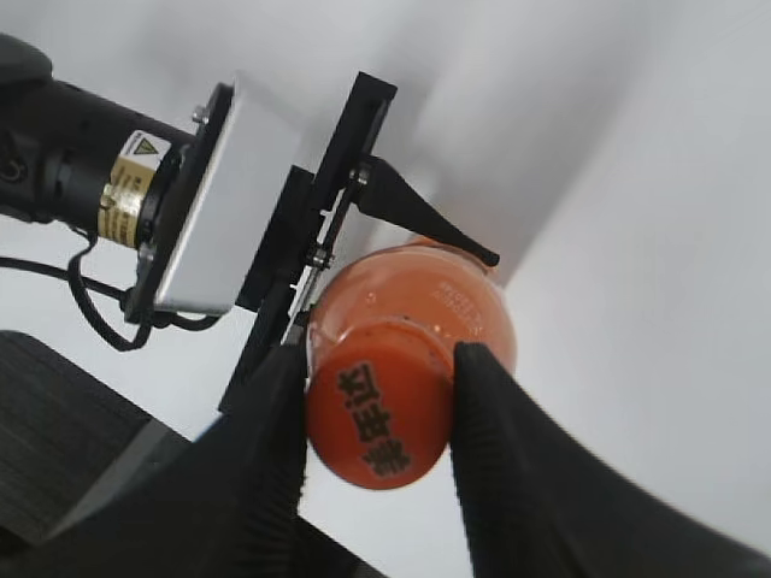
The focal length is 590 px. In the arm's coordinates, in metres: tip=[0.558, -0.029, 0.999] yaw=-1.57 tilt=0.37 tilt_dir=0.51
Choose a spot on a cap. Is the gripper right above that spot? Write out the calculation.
Cap: pixel (380, 416)
Spot straight below the gripper: (382, 390)
Error right in the picture ≈ 0.001 m
Error up in the picture ≈ -0.001 m
Picture right, in the arm's axes = (cos(yaw), sin(yaw)) = (cos(-1.57), sin(-1.57)) = (0.001, -1.000)
Picture up, in the arm's axes = (-sin(yaw), cos(yaw)) = (1.000, 0.001)
Move = error right × picture right + error up × picture up = 0.001 × (0.001, -1.000) + (-0.001) × (1.000, 0.001) = (-0.001, -0.001) m
Goal = tip + move = (0.558, -0.029) + (-0.001, -0.001) = (0.557, -0.030) m
Length of the move = √((-0.001)² + (-0.001)²) = 0.001 m
Lined up (within 0.02 m)? 0.001 < 0.02, so yes
